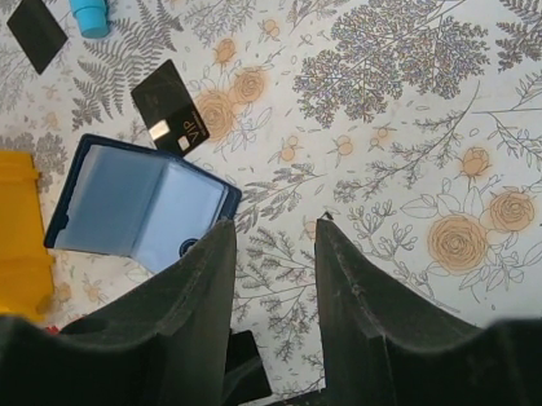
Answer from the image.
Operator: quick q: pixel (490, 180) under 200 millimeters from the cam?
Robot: no
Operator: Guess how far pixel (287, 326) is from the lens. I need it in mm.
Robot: 404
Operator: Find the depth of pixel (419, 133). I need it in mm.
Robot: 355
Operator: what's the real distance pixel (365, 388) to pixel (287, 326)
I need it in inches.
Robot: 13.6
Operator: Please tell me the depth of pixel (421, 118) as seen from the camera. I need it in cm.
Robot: 35.5
